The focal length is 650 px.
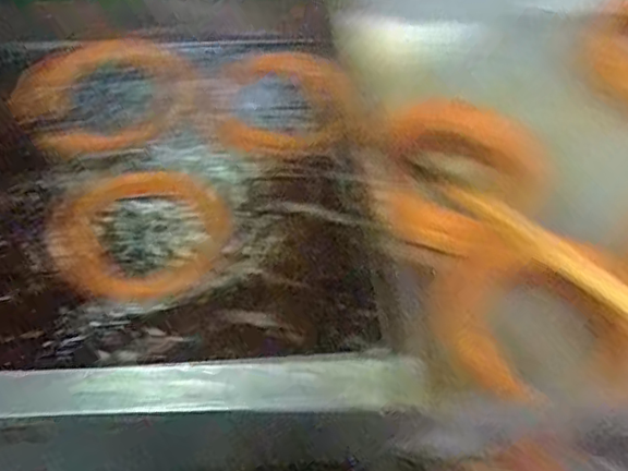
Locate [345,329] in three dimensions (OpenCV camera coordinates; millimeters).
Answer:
(32, 98, 680)

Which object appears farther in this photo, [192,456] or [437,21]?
[192,456]

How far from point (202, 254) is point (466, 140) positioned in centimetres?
31.0

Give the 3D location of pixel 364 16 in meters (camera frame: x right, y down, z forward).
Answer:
(0.072, -0.312, 0.934)

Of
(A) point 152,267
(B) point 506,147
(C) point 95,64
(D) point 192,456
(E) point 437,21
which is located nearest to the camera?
(B) point 506,147

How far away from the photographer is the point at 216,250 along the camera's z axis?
2.370ft

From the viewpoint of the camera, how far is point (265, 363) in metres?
0.58

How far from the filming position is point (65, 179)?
78.4cm

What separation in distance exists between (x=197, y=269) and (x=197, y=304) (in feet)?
0.13

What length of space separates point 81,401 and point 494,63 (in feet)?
2.54

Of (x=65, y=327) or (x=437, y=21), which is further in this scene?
(x=437, y=21)

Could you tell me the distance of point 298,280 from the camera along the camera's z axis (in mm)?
705

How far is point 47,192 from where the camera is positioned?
78.9 centimetres

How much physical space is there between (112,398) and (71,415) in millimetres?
37

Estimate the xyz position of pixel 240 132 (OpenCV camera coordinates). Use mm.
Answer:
(-95, -133, 843)

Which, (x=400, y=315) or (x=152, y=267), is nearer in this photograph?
(x=400, y=315)

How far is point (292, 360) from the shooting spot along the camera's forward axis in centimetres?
58.0

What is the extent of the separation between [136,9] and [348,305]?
0.49 m

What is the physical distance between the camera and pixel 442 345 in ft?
2.04

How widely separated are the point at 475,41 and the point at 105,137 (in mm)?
560

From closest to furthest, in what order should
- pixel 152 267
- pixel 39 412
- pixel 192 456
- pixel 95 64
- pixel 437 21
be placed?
pixel 39 412 < pixel 152 267 < pixel 95 64 < pixel 437 21 < pixel 192 456

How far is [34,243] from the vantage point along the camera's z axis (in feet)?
2.45

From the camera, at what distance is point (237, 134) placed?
0.84m
